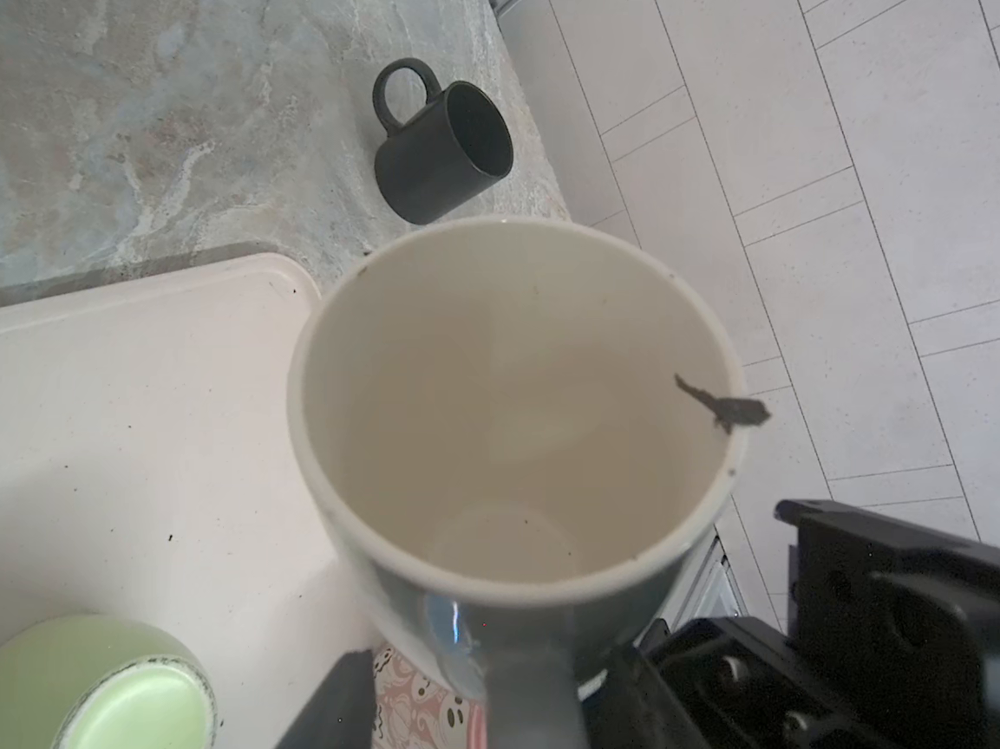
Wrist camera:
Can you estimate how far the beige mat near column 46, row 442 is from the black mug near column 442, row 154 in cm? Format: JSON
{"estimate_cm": 31.9}
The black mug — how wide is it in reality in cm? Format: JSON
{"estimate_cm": 11.5}
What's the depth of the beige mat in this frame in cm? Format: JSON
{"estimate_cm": 30.0}
